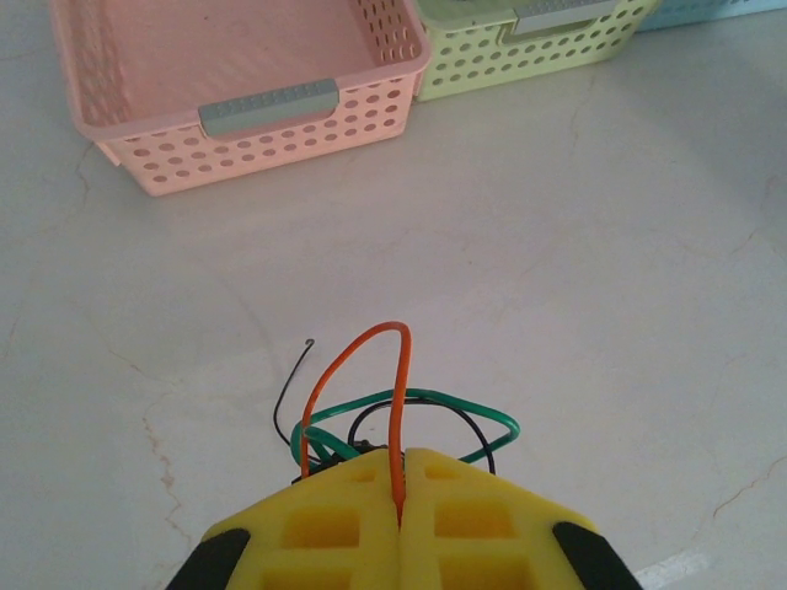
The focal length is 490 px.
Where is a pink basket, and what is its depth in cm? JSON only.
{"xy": [194, 92], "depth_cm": 36.5}
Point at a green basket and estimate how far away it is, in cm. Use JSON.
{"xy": [487, 42], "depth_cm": 33.9}
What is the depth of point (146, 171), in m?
0.303
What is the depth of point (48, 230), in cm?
32.2
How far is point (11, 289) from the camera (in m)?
0.307
